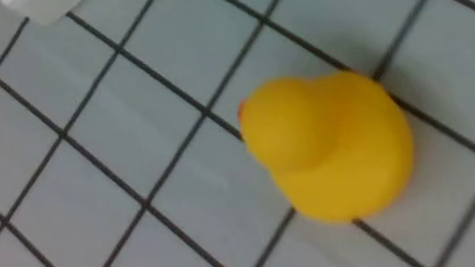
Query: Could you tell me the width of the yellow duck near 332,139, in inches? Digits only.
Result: 2.0
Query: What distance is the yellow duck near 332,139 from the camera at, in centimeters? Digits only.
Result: 27.5
